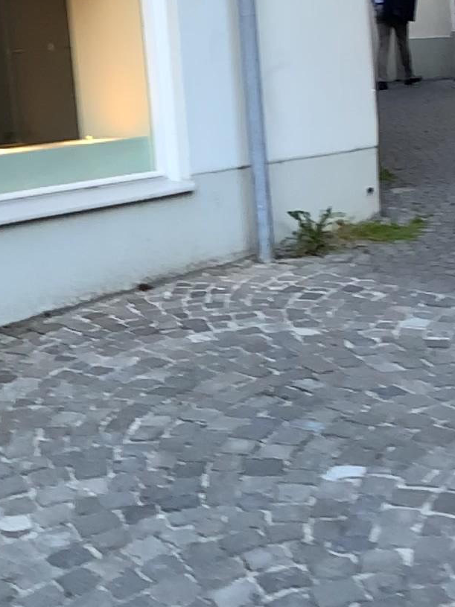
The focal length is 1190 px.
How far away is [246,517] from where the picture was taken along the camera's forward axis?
289cm

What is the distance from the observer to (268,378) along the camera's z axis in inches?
151

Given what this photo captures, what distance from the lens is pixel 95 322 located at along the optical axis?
4.62m

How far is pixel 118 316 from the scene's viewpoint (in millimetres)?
4666

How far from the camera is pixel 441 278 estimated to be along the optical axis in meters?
4.84

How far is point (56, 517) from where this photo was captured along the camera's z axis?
2.99 meters

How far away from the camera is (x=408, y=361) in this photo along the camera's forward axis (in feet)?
12.8

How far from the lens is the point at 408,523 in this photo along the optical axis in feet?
9.12
